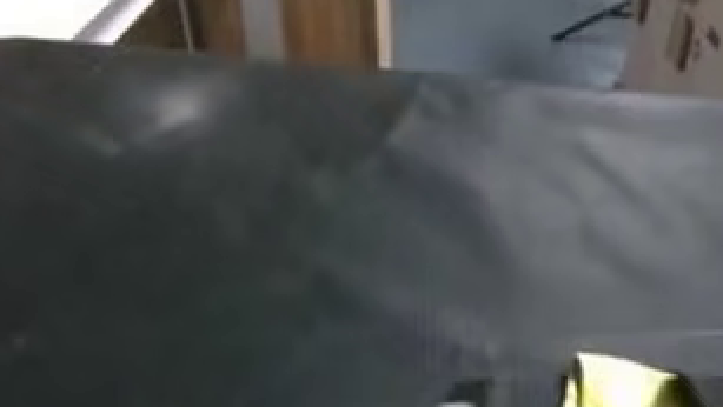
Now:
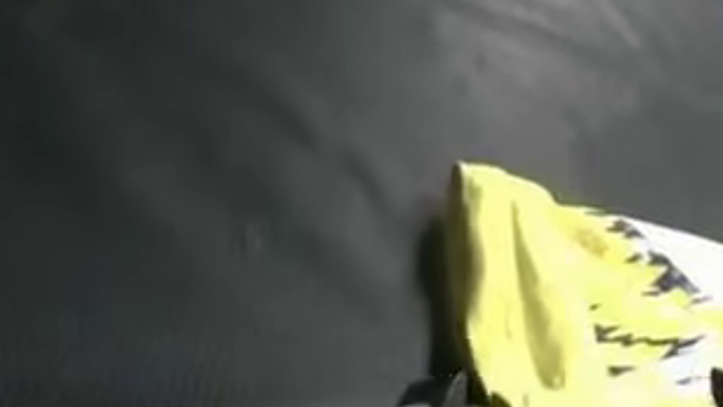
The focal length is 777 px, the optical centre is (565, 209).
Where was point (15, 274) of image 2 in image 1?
out of view
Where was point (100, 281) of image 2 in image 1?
out of view
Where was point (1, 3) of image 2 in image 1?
out of view
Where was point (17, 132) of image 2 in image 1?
out of view
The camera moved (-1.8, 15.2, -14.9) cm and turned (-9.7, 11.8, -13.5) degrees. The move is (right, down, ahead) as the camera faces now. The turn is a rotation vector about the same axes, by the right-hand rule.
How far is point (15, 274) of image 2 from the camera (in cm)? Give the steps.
Match in image 1: out of view, so can't triangulate
Depth ≈ 17.9 cm
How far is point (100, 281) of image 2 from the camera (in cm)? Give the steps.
Match in image 1: out of view, so can't triangulate
Depth ≈ 18.7 cm
